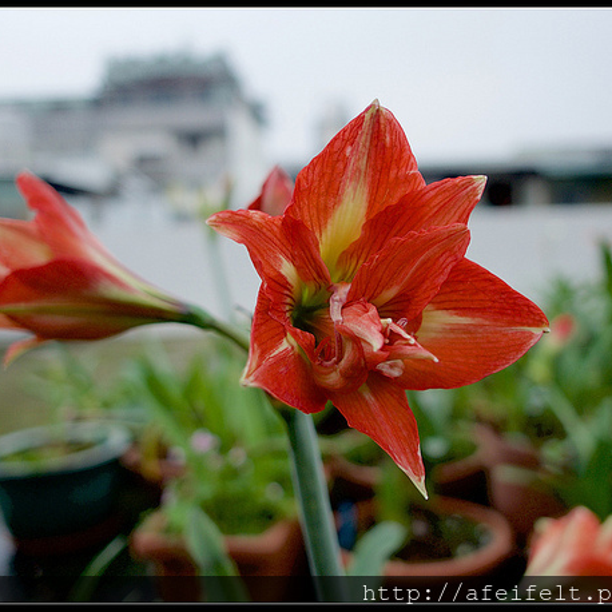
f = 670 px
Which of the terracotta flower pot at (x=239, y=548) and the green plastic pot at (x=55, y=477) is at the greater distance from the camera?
The green plastic pot
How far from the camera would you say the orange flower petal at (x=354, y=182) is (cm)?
Approximately 29 centimetres
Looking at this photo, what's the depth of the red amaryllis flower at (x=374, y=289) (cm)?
Approximately 29 centimetres
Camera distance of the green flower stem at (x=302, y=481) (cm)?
Approximately 31 centimetres
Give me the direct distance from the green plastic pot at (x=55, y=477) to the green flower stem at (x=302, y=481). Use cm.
Approximately 85 centimetres
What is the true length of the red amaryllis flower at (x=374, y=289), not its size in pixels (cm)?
Approximately 15 centimetres
